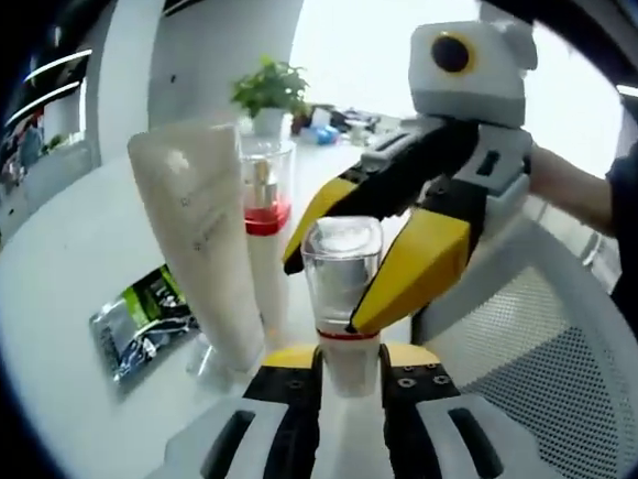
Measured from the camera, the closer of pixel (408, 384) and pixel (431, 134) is pixel (408, 384).
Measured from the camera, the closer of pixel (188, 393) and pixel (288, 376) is pixel (288, 376).
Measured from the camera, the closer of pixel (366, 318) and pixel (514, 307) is pixel (366, 318).
